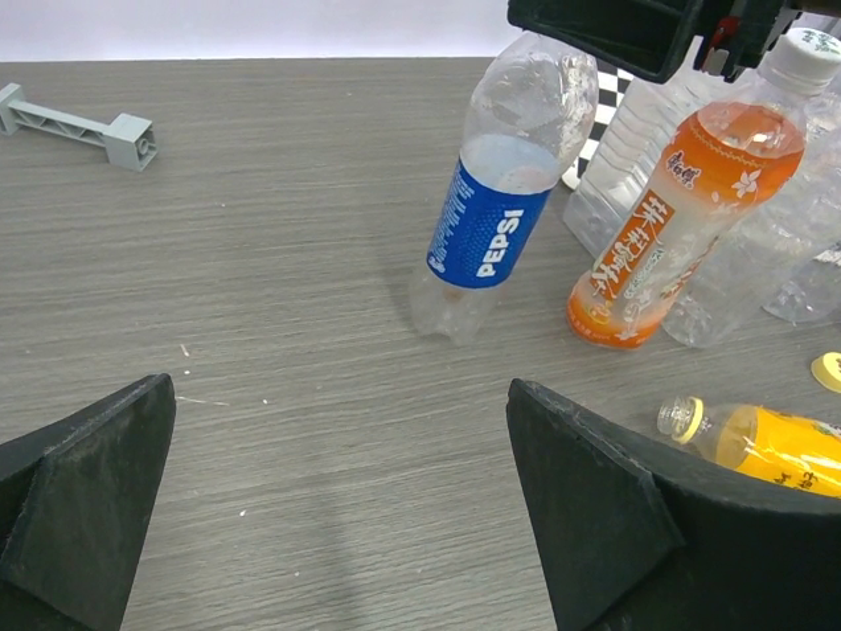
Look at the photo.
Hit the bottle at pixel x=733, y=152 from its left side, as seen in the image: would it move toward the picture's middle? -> No
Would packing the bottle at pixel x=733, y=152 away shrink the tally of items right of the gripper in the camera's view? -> Yes
